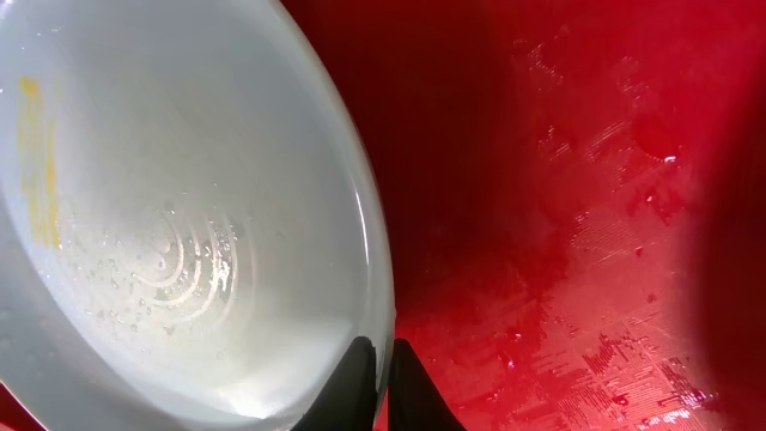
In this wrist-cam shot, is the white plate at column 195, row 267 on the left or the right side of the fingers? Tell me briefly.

Should be left.

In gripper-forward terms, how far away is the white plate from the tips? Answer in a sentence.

That'd be 1.3 inches.

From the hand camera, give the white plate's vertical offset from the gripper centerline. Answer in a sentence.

Moving 0.2 inches up aligns it.

